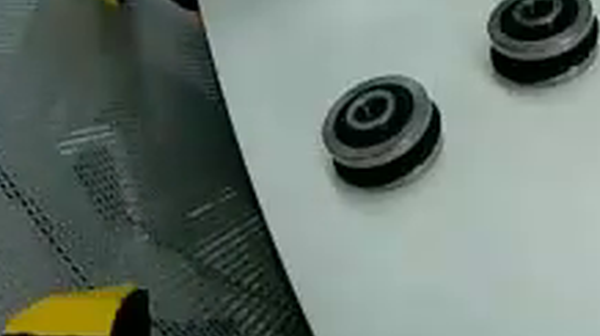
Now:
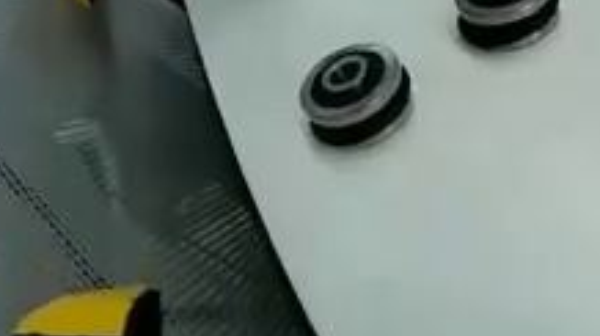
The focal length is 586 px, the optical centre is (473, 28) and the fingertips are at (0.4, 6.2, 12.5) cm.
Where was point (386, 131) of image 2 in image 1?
[414, 172]
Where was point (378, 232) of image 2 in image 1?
[404, 278]
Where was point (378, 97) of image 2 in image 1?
[407, 137]
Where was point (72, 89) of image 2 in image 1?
[91, 88]
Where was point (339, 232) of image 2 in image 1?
[361, 272]
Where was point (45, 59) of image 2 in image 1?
[64, 57]
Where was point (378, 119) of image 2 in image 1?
[406, 160]
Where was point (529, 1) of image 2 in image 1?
[568, 35]
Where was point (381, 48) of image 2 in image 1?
[409, 82]
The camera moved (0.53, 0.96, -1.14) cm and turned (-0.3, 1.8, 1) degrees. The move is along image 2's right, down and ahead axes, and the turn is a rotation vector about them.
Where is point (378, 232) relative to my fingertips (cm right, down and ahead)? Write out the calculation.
Match in image 1: (404, 278)
Lens distortion: too large to triangulate
Depth ~ 18.0 cm
Right of the camera ~ -3.1 cm
Down from the camera ~ 6.6 cm
Offset = (right, down, depth) - fingertips = (-3.1, 6.6, 18.0) - (0.4, 6.2, 12.5) = (-3.5, 0.4, 5.5) cm
Between the fingers? no
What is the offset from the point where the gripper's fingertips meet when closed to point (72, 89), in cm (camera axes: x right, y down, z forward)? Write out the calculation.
Match in image 1: (91, 88)
Lens distortion: too large to triangulate
Depth ~ 21.2 cm
Right of the camera ~ -17.6 cm
Down from the camera ~ 2.7 cm
Offset = (right, down, depth) - fingertips = (-17.6, 2.7, 21.2) - (0.4, 6.2, 12.5) = (-18.0, -3.5, 8.7) cm
Between the fingers? no
